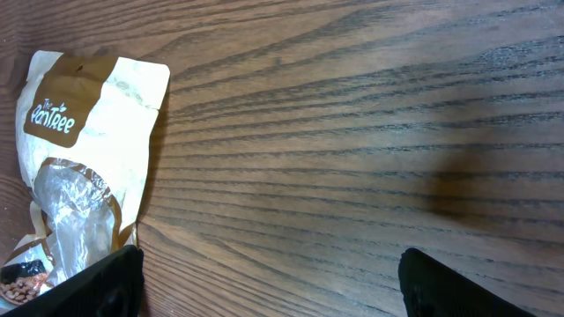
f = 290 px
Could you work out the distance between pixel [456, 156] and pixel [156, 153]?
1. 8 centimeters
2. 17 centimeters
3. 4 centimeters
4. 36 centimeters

2

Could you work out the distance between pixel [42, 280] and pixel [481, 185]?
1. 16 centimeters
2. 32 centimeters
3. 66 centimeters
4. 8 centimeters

2

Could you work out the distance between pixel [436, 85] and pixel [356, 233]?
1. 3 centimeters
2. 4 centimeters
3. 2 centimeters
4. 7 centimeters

4

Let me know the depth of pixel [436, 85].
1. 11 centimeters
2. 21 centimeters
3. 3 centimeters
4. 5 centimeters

1

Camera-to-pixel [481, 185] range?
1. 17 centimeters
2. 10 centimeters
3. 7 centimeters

2

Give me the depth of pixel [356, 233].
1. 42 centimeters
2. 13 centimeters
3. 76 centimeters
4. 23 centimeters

2

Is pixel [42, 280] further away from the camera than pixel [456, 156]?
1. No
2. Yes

2

